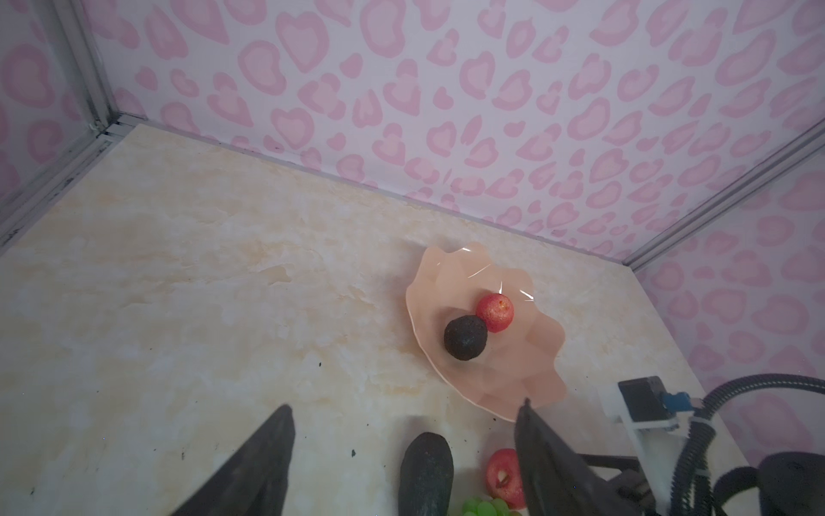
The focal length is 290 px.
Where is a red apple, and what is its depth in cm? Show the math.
Location: (494, 308)
Edge pixels: (484, 296), (507, 326)
Size in pixels = sqrt((507 - 484)**2 + (326 - 296)**2) = 38 px
Physical size ~ 5.4 cm
Distance = focal length * physical size / size in pixels = 290 * 5.4 / 38 = 41.2 cm
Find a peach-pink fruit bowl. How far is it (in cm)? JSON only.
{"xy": [511, 373], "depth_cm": 41.8}
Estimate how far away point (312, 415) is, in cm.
32.0
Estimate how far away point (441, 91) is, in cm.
47.9
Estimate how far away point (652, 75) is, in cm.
46.6
